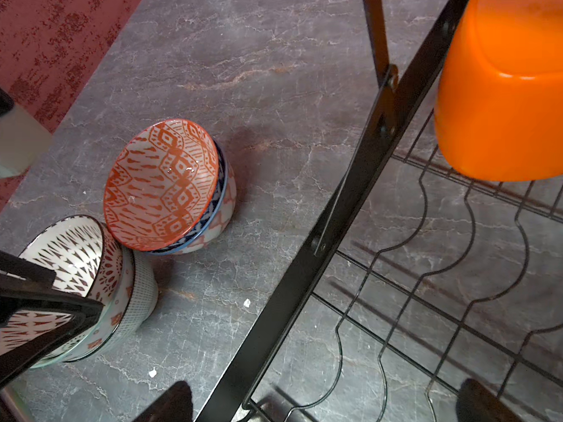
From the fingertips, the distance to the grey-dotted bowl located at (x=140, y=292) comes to 9 in.
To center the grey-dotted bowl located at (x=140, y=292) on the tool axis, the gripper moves 6 in to the left and 3 in down.
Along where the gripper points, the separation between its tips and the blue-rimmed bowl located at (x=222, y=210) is 7 in.
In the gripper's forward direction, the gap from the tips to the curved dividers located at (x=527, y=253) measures 5 in.
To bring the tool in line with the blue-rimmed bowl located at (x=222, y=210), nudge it left.
